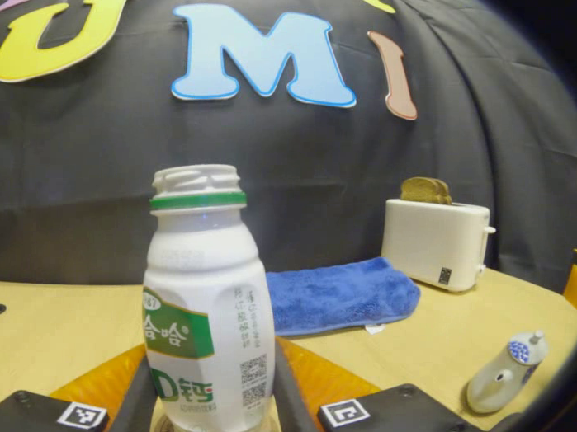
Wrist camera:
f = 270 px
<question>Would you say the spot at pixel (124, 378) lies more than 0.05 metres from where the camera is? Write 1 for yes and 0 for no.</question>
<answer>1</answer>
